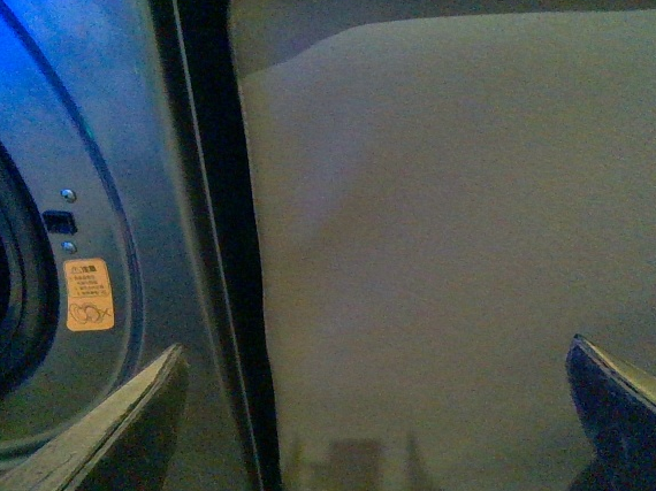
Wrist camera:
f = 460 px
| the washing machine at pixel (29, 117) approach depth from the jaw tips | 18.0 cm |
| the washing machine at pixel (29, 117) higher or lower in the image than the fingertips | higher |
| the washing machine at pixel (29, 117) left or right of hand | left |
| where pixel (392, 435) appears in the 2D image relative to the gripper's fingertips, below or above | below |
